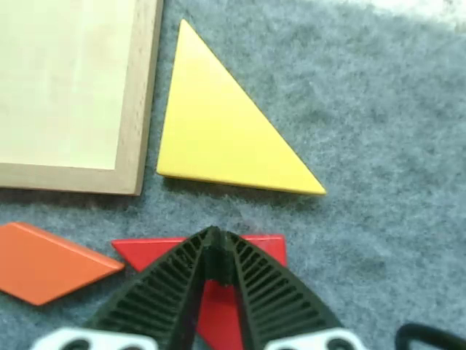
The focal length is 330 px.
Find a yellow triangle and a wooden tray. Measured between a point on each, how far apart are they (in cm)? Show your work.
Yellow triangle: at (219, 138), depth: about 13.1 cm
Wooden tray: at (78, 60), depth: about 14.3 cm
Difference across the image: about 7.2 cm
Depth difference = 14.3 - 13.1 = 1.2 cm
Distance = sqrt(difference across the image^2 + depth difference^2) = sqrt(7.2^2 + 1.2^2) = 7.3 cm
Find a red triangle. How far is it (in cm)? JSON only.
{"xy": [219, 324], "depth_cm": 12.1}
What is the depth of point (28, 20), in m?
0.15
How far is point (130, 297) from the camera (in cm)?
8.8
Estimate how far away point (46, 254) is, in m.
0.12
